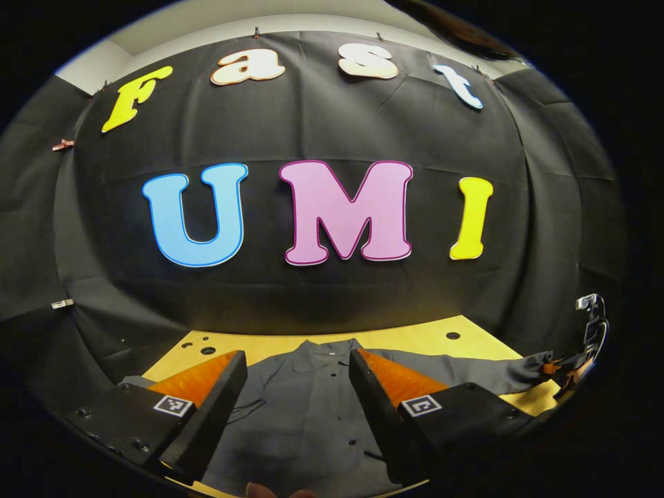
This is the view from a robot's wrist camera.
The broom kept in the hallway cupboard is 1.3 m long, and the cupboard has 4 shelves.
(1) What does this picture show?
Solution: It shows a fisheye view of a gripper above a dark shirt on a wooden table, in front of a black curtain bearing the letters "Fast UMI".
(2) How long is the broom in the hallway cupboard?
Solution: The broom is 1.3 m long.
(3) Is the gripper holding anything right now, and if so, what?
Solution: Nothing that I can see; its jaws are open.
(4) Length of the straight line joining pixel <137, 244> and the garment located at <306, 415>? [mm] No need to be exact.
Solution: 730 millimeters
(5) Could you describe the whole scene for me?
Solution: A dark button-up shirt is spread out on a light wooden table, with the two orange-and-black jaws of a gripper reaching in over it. Behind the table hangs a black curtain with big colourful letters spelling "Fast UMI". The view is rounded, as if through a fisheye lens.
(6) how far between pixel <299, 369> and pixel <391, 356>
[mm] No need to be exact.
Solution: 269 millimeters
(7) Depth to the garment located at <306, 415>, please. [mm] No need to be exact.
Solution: 330 millimeters
